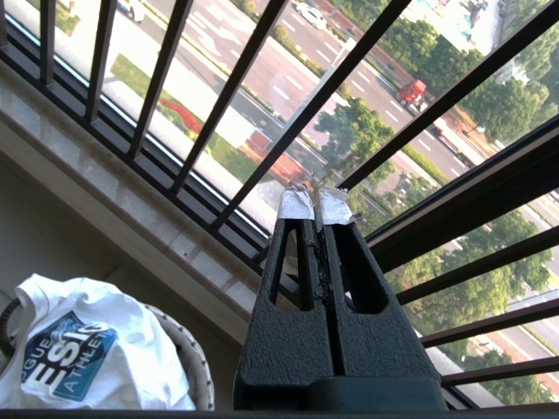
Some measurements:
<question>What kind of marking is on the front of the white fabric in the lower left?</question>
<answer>A blue patch with white lettering</answer>
<question>distance from camera to the basket near (197, 361)?</question>
<answer>About 0.646 meters from the camera.</answer>
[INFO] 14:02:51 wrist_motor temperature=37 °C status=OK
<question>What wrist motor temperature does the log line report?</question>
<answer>The log line reports a wrist motor temperature of 37 °C.</answer>
<question>Quick one: depth of point (441, 325)?</question>
<answer>Looks like 0.739 meters.</answer>
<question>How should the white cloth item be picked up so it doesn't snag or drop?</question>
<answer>Pinch a fold and lift slowly</answer>
<question>I need the actual distance from the garment near (81, 348) to the basket near (197, 361), not the on-screen one.</question>
<answer>Roughly 0.189 meters.</answer>
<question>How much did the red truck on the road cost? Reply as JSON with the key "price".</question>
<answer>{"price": "can't tell from the photo"}</answer>
